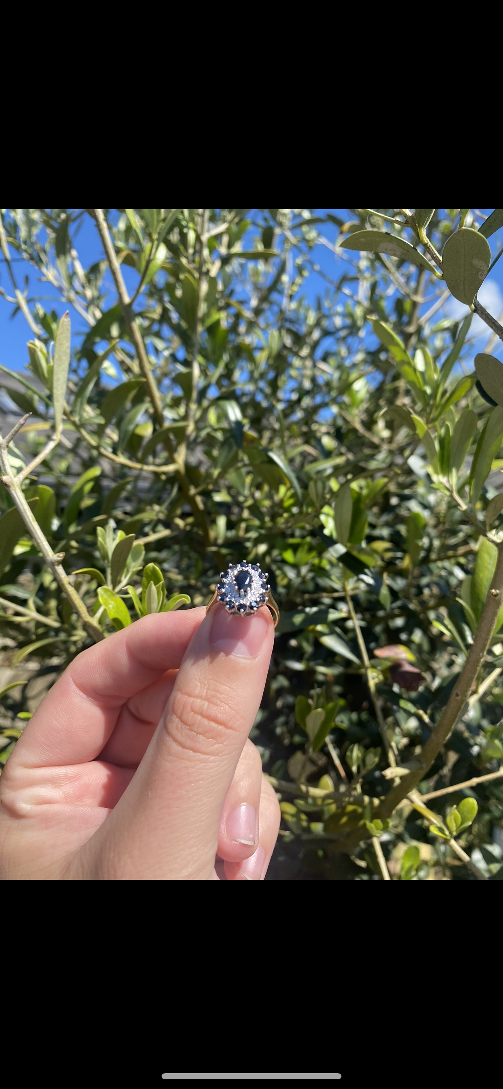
From this vantage point, how far off is the green leaf @ (61, 369)?
a) 16.6 cm
b) 23.5 cm

b)

From this vantage point, how far off is the ring setting @ (244, 590)?
a) 8.8 cm
b) 4.4 cm
c) 17.3 cm
d) 2.2 cm

c)

How wide is the ring setting @ (244, 590) where the fingers would close on it? [cm]

1.4 cm.

